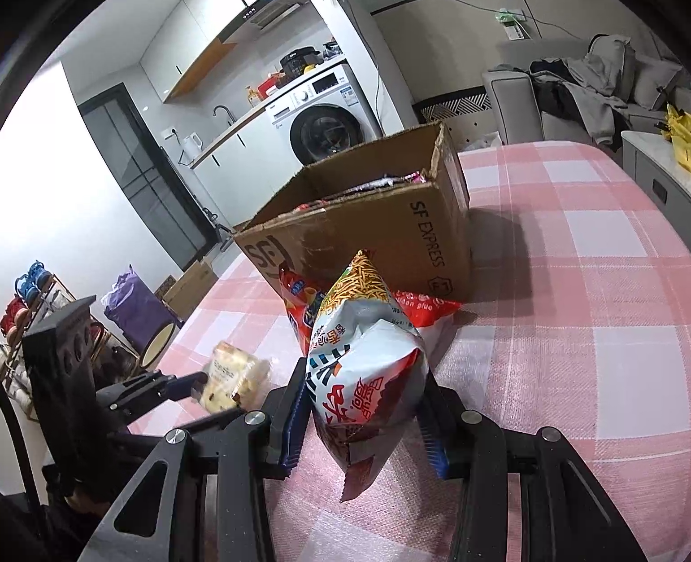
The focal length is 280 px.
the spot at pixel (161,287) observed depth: 153 centimeters
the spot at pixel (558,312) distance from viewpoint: 16 centimeters
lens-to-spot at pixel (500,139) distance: 167 centimeters
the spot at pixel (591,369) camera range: 12 centimeters
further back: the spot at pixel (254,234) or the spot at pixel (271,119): the spot at pixel (271,119)
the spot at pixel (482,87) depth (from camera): 161 centimeters
